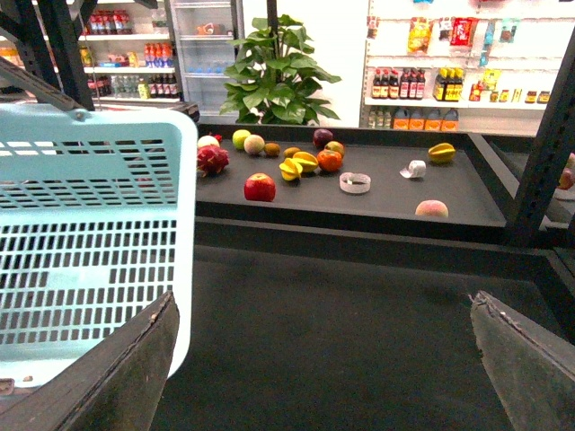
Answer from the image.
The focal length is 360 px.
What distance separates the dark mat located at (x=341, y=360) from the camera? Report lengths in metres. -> about 0.598 metres
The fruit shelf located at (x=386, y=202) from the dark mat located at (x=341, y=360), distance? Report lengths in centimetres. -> about 59.9 centimetres
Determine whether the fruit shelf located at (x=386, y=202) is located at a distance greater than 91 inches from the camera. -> no
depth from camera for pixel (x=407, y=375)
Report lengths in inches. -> about 22.4 inches
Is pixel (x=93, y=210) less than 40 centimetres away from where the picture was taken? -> no
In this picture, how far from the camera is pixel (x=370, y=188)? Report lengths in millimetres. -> about 1167 millimetres
